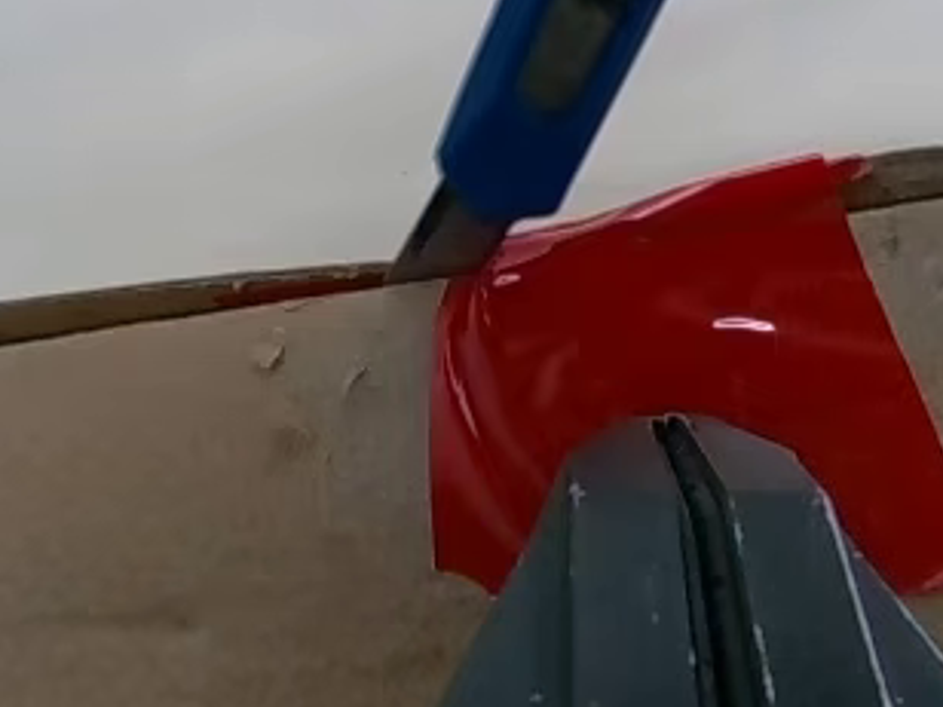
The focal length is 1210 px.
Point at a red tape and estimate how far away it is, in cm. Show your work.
Location: (675, 344)
Opposite edges: (435, 376), (909, 373)
Size in the image = √((909 − 435)² + (376 − 373)²) = 474 px
Physical size ≈ 4.4 cm
Distance from the camera = focal length × physical size / size in the image = 1210 × 4.4 / 474 = 11.2 cm
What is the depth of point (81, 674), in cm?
9.9
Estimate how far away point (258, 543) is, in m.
0.106
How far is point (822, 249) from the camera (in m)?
0.122
